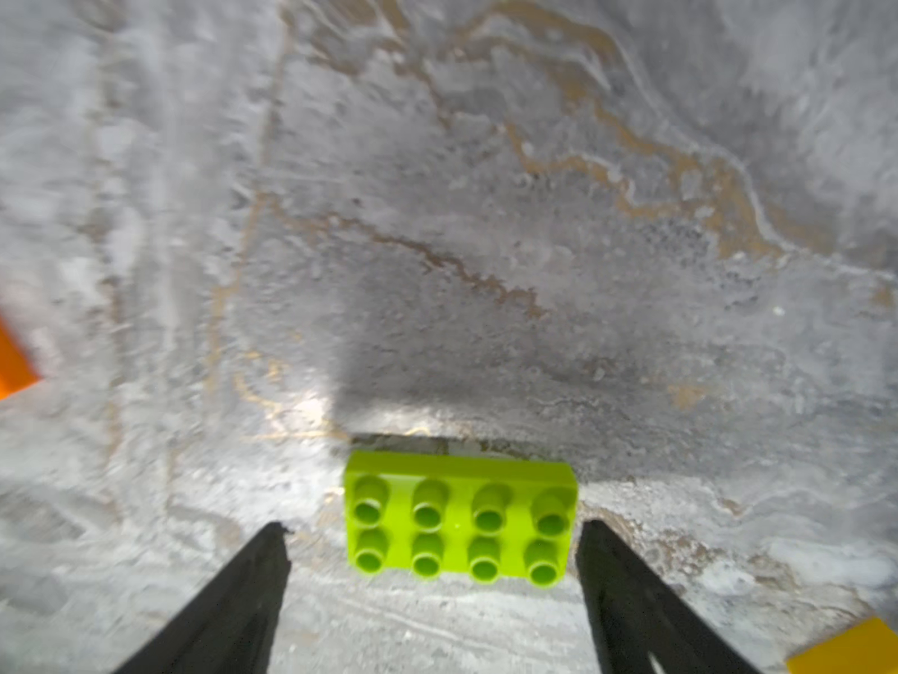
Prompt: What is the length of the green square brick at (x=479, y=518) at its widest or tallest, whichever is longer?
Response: 5.9 cm

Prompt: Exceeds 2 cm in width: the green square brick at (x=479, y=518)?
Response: yes

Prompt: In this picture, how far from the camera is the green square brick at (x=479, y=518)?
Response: 10.0 cm

